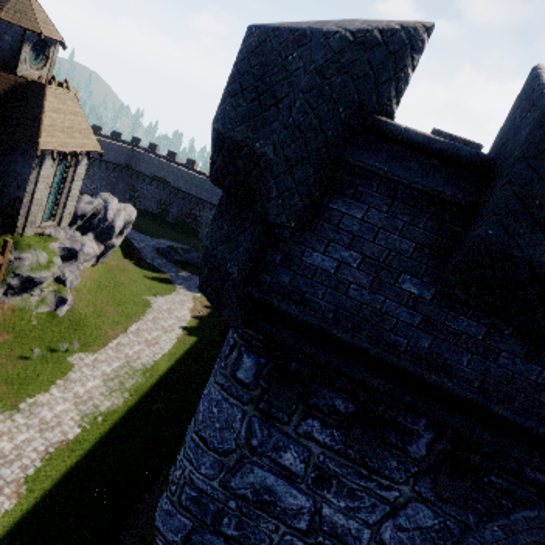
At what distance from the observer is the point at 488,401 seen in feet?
17.3

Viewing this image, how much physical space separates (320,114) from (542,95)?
177cm

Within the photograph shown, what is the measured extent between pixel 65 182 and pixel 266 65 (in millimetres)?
29352

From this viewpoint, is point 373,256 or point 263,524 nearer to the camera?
point 373,256

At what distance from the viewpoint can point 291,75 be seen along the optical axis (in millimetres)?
4530

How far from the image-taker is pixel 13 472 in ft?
60.7

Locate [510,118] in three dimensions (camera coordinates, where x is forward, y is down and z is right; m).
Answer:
(5.16, -1.51, 2.24)

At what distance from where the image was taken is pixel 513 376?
17.1ft

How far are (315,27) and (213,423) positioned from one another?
15.8ft

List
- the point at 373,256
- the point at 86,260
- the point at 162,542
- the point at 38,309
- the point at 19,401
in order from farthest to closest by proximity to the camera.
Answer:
the point at 86,260
the point at 38,309
the point at 19,401
the point at 162,542
the point at 373,256

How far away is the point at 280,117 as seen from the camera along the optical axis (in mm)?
4563

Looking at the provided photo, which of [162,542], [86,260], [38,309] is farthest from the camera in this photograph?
[86,260]

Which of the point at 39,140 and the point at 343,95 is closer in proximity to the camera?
the point at 343,95

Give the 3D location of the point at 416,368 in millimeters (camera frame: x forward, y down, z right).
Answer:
(5316, 932, 1378)

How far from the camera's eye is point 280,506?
21.6 feet

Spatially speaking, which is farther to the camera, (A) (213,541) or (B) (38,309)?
(B) (38,309)

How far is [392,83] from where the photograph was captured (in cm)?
495

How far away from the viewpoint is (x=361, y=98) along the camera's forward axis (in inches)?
191

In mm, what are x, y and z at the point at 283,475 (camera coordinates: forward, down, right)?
(6477, 2508, 81)

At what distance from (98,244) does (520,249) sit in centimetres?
3350

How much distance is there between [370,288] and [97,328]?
28274 mm

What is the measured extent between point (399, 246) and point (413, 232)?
185 millimetres

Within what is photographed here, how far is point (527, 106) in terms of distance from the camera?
15.5 ft
